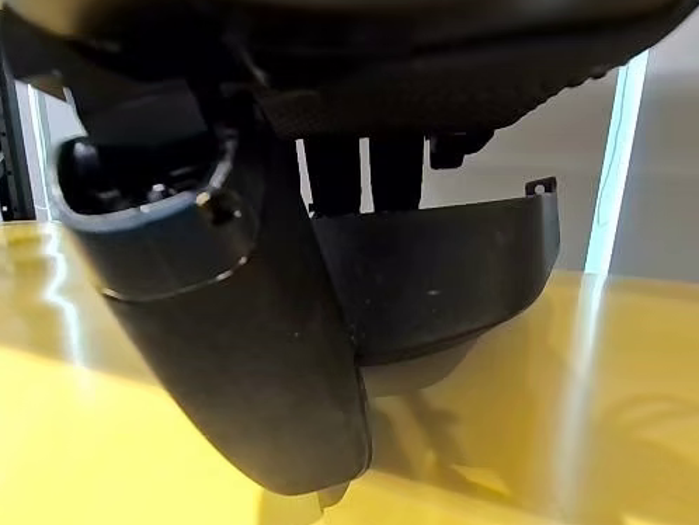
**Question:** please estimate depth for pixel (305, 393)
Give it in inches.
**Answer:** 2.7

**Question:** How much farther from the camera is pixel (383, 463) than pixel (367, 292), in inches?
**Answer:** 1.7

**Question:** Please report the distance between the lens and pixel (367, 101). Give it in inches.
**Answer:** 2.5

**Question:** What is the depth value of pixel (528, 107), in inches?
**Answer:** 2.8

